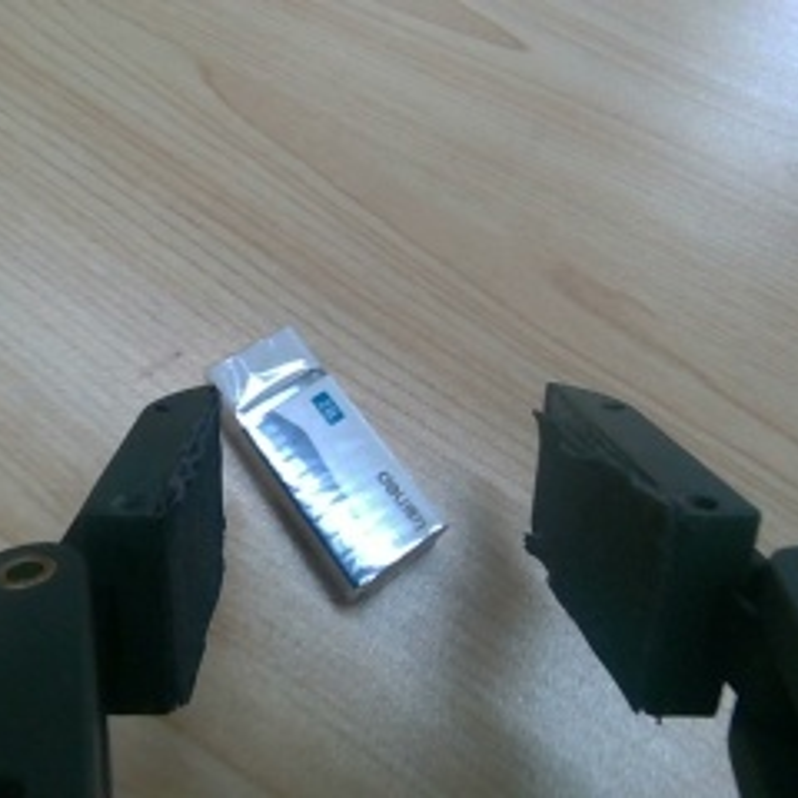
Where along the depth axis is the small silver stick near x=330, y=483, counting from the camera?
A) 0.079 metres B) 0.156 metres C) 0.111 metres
C
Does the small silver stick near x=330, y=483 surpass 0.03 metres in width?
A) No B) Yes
A
